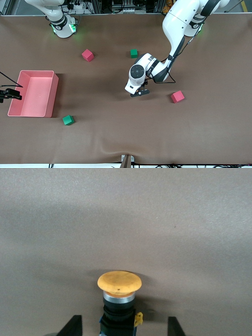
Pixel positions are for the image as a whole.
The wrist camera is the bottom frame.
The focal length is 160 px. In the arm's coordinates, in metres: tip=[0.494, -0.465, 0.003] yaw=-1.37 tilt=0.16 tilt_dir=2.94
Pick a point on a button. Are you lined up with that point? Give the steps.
Button: pixel (119, 310)
Spot straight below the gripper: (125, 327)
Gap right in the picture ≈ -0.003 m
Gap up in the picture ≈ 0.027 m
Picture right, in the arm's axes = (cos(yaw), sin(yaw)) = (cos(-1.37), sin(-1.37)) = (0.199, -0.980)
Picture up, in the arm's axes = (-sin(yaw), cos(yaw)) = (0.980, 0.199)
Move = gap right × picture right + gap up × picture up = -0.003 × (0.199, -0.980) + 0.027 × (0.980, 0.199) = (0.026, 0.008) m
Goal = tip + move = (0.494, -0.465) + (0.026, 0.008) = (0.520, -0.457) m
Length of the move = √(0.026² + 0.008²) = 0.027 m
Lined up (within 0.02 m)? 0.027 ≥ 0.02, so no
